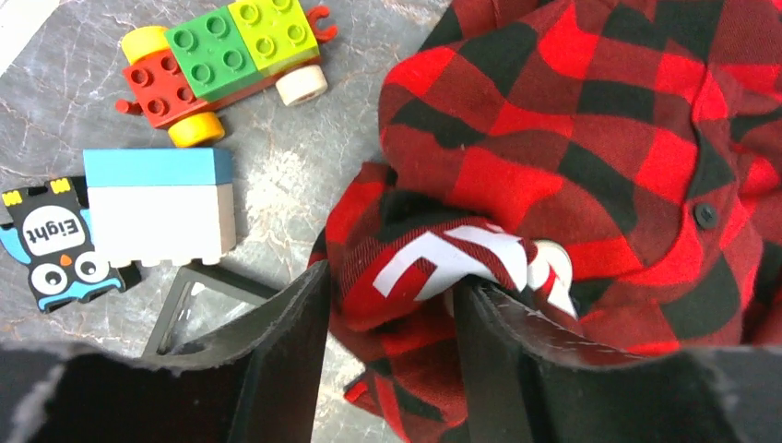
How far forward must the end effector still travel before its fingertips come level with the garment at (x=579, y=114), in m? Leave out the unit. 0.088
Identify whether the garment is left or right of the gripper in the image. right
